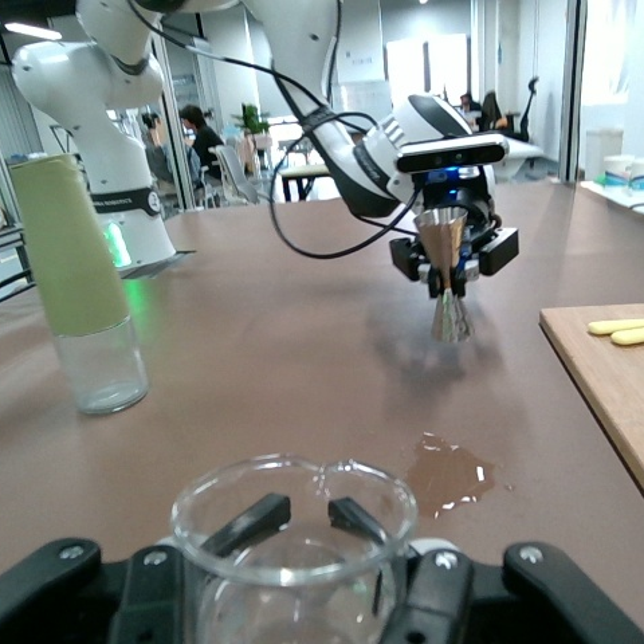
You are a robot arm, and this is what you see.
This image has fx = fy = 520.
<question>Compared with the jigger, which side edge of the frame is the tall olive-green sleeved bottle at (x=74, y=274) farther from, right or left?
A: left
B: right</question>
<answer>B: right</answer>
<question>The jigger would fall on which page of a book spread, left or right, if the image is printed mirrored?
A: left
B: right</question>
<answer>A: left</answer>
